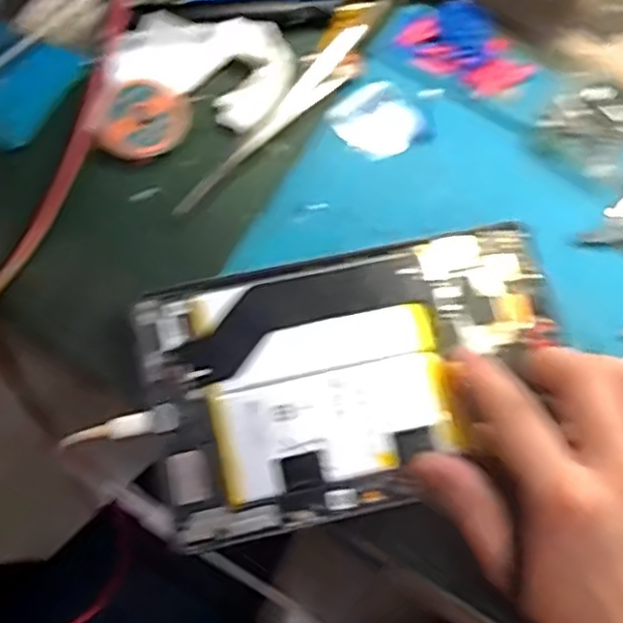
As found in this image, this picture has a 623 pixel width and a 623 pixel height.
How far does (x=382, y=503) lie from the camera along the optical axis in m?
0.345

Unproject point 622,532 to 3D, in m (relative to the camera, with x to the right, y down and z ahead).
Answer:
(0.124, 0.088, 0.296)

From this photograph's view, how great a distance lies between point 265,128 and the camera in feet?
1.349

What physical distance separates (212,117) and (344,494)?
0.707 ft

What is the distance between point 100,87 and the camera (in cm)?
41.0

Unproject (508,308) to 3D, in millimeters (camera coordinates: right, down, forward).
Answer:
(100, -1, 381)

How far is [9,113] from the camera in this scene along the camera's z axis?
41.4cm

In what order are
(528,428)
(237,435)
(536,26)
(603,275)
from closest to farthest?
(528,428)
(237,435)
(603,275)
(536,26)

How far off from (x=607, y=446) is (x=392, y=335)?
0.374 feet

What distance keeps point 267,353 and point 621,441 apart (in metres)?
0.165

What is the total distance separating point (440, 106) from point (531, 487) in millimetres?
219

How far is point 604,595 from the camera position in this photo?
297 mm

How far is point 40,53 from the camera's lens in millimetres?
422

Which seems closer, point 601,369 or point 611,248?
point 601,369

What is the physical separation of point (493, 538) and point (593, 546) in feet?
0.137

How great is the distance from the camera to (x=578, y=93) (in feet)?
1.388

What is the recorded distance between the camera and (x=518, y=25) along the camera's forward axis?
43.7 cm

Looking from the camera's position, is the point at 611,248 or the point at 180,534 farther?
the point at 611,248

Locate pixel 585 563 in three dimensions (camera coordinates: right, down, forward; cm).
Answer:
(11.0, 10.1, 29.9)

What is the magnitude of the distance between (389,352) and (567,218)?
123 mm

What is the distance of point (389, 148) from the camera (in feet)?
1.359

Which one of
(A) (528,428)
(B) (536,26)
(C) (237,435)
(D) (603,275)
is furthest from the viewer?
(B) (536,26)
